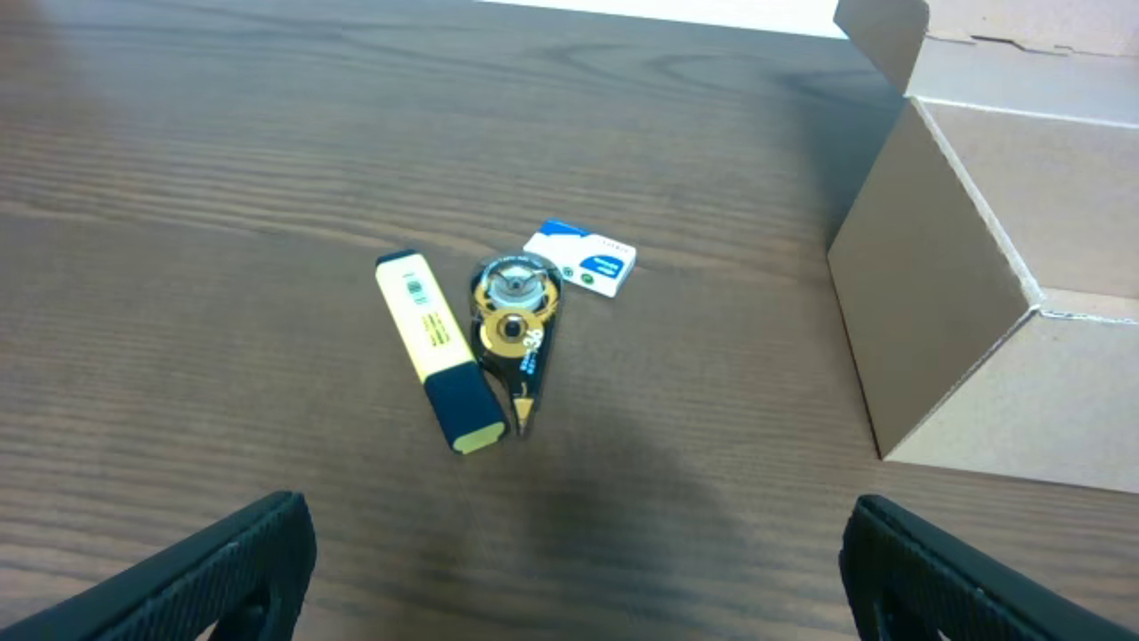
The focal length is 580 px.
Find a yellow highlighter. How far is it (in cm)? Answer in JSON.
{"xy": [468, 412], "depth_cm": 23.5}
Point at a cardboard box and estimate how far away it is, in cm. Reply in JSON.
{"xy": [986, 255], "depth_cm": 20.0}
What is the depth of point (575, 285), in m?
0.31
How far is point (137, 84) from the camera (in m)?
0.41
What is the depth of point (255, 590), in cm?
8.0
